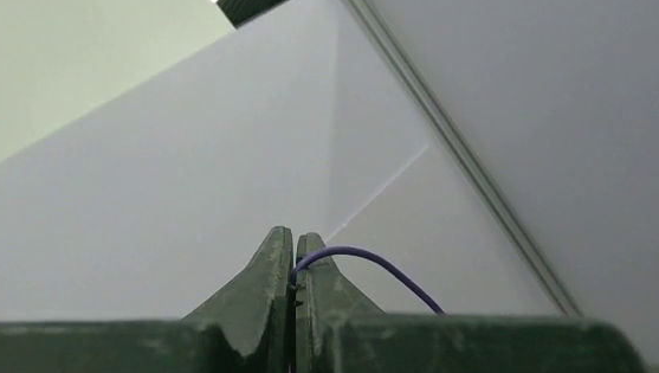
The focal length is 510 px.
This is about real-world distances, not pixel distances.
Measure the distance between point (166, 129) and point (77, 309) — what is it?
0.909 ft

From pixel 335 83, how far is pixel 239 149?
0.229 metres

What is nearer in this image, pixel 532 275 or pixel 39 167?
pixel 39 167

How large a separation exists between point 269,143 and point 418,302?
36.9 cm

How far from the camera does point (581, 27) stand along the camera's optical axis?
0.751 meters

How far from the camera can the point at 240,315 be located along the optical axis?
84mm

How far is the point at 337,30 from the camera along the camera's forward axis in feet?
3.089

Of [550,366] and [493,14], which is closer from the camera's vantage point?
[550,366]

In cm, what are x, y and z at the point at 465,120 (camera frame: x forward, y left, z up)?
(97.5, -25.4, 12.5)

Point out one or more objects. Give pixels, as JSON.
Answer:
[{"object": "purple cable", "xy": [369, 256]}]

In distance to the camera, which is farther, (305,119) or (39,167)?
(305,119)

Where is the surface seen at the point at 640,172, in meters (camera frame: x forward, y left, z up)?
(0.810, -0.478, 0.022)

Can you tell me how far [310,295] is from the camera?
0.095m

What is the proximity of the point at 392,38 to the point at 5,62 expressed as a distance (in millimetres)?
650

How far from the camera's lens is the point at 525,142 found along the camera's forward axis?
916 millimetres

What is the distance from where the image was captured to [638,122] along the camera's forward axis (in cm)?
77.3

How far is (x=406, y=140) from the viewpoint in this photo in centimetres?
95.7

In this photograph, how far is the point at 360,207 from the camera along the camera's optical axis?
0.874 metres
